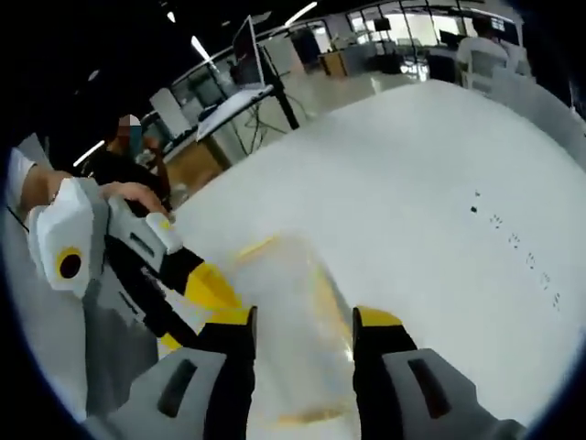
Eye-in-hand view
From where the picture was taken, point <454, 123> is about 1.0 feet away.
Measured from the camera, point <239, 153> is 6.4 feet away.
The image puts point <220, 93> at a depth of 14.0 feet.
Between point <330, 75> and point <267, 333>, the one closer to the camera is point <267, 333>.
